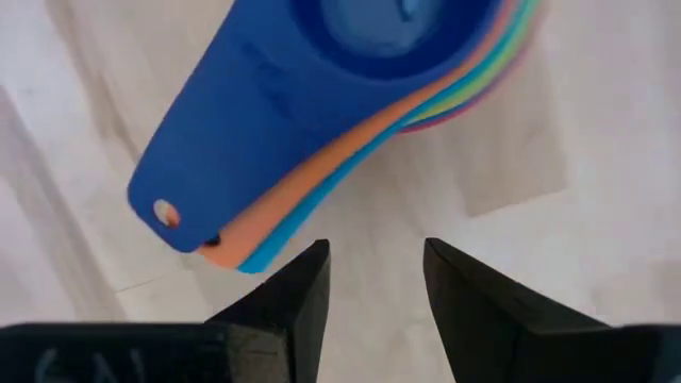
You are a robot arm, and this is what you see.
How far is the spot at (119, 234) from the spot at (79, 313) in inches? Roughly is fine. 2 in.
Is it the spot at (475, 301) or the spot at (386, 247) that's farther from the camera? The spot at (386, 247).
Please determine how far apart the spot at (475, 301) and the spot at (89, 277) are. I need it in inches. Roughly is fine. 8 in.
Of the two, the spot at (576, 162) and the spot at (79, 313), which one is farther back? The spot at (79, 313).
What's the camera depth reading for the spot at (82, 312) in inches? Roughly is fine. 7 in.
How far does the camera sit from the spot at (89, 277) in inches? Roughly is fine. 7 in.
